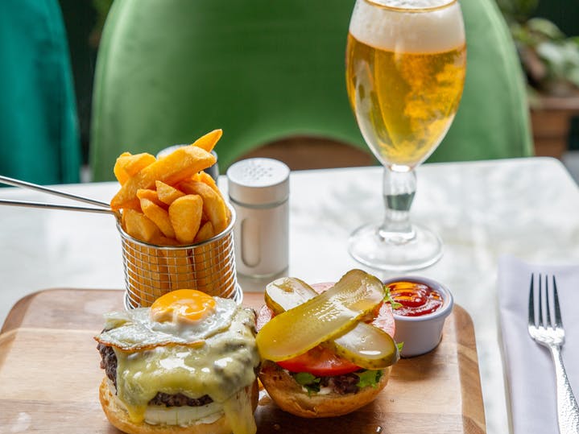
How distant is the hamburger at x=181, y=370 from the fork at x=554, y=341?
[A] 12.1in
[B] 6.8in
A
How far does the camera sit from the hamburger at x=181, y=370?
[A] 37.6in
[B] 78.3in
A
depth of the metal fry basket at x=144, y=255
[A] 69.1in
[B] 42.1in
B
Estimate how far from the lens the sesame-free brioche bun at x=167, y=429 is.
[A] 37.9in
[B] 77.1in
A
